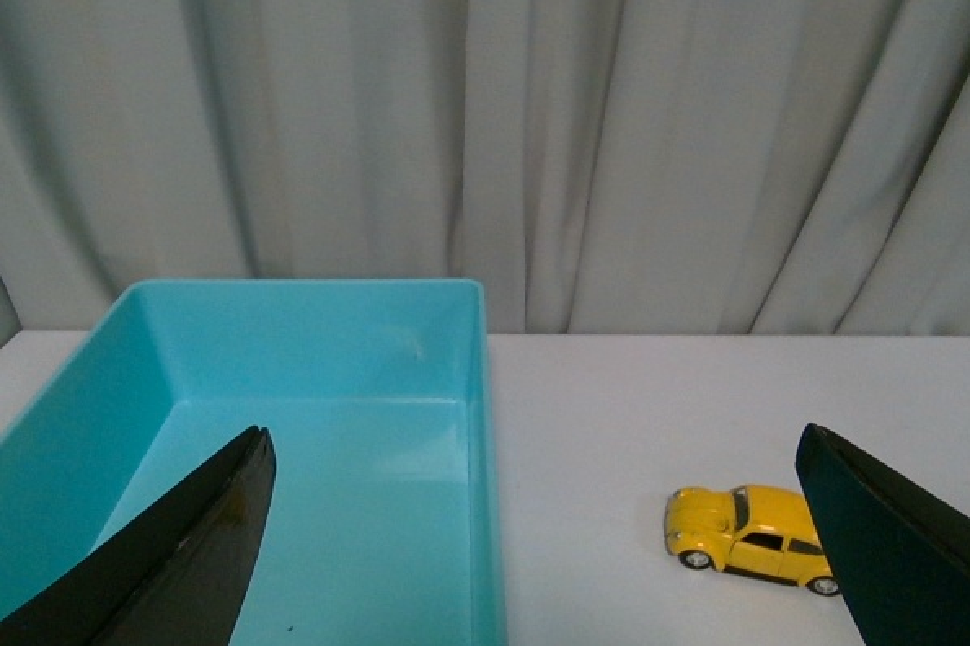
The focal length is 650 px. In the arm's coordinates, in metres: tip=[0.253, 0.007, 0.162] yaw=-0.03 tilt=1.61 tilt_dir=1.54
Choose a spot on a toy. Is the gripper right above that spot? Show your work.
Toy: at (734, 542)
Where the gripper would land: below the image
Gap right in the image: about 0.145 m
Gap up in the image: about 0.173 m
Image right, in the arm's axes = (cos(yaw), sin(yaw)) = (cos(-0.03), sin(-0.03)) = (1.000, -0.030)
Image up, in the arm's axes = (-sin(yaw), cos(yaw)) = (0.030, 1.000)
Move = gap right * image right + gap up * image up = 0.145 * (1.000, -0.030) + 0.173 * (0.030, 1.000) = (0.150, 0.169) m
New position = tip + move = (0.253, 0.007) + (0.150, 0.169) = (0.403, 0.176) m
Length of the move = sqrt(0.150^2 + 0.169^2) = 0.226 m
Lined up (within 0.02 m)? 0.226 >= 0.02, so no
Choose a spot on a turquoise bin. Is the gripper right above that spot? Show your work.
Turquoise bin: at (364, 376)
Where the gripper would land: below the image
Gap right in the image: about -0.078 m
Gap up in the image: about 0.316 m
Image right, in the arm's axes = (cos(yaw), sin(yaw)) = (cos(-0.03), sin(-0.03)) = (1.000, -0.030)
Image up, in the arm's axes = (-sin(yaw), cos(yaw)) = (0.030, 1.000)
Move = gap right * image right + gap up * image up = -0.078 * (1.000, -0.030) + 0.316 * (0.030, 1.000) = (-0.069, 0.318) m
New position = tip + move = (0.253, 0.007) + (-0.069, 0.318) = (0.184, 0.325) m
Length of the move = sqrt((-0.069)^2 + 0.318^2) = 0.325 m
Lined up (within 0.02 m)? 0.325 >= 0.02, so no
